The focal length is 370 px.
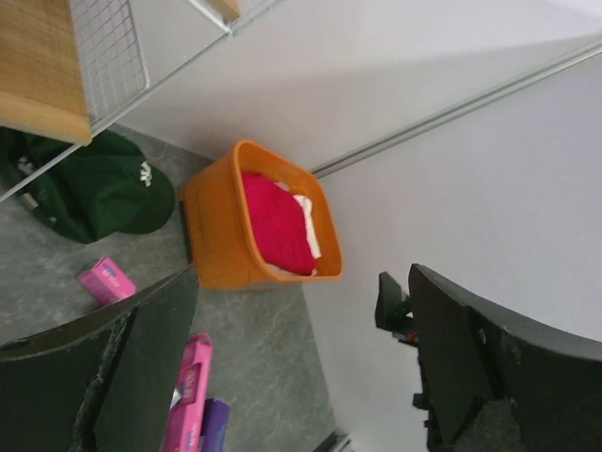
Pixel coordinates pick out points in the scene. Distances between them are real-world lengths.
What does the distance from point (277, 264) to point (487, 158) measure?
57.6cm

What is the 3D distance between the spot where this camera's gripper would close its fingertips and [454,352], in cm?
6.6

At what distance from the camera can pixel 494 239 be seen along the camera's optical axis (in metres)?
0.878

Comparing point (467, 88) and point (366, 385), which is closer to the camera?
point (467, 88)

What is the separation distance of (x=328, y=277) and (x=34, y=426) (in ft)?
2.530

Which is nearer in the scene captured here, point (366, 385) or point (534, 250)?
point (534, 250)

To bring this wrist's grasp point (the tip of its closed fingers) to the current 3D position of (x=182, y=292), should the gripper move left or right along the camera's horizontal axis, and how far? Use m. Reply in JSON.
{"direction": "left", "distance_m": 0.042}

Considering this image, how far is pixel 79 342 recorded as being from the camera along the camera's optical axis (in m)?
0.075

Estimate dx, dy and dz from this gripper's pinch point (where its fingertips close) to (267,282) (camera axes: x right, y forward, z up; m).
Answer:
(-0.071, 0.543, -0.084)

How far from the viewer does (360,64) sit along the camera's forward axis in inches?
27.25

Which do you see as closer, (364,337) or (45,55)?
(45,55)

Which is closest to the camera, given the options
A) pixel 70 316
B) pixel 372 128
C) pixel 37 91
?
pixel 37 91

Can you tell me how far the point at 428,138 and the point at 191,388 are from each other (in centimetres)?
80.3

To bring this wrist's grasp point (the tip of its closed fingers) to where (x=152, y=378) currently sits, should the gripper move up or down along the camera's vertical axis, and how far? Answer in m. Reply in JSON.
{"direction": "down", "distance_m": 0.025}

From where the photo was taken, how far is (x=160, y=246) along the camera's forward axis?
65.3cm

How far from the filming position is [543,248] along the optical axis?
0.828 metres

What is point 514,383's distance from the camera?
7.3 centimetres

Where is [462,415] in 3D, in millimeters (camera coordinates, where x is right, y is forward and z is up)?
(42, 98, -50)

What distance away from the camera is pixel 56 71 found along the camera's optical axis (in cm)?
29.1

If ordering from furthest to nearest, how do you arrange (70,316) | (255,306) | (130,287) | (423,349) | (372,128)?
(372,128) > (255,306) > (130,287) > (70,316) > (423,349)

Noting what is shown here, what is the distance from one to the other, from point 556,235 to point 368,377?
0.573 m

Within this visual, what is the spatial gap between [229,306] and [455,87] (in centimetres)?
70.8

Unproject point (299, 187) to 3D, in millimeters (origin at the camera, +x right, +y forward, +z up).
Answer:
(-18, 953, 102)

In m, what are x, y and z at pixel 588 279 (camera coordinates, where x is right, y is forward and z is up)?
(0.606, 0.784, -0.111)

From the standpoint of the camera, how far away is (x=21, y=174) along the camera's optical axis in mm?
461

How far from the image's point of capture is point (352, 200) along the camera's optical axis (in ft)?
3.459

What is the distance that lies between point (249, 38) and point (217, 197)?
0.264m
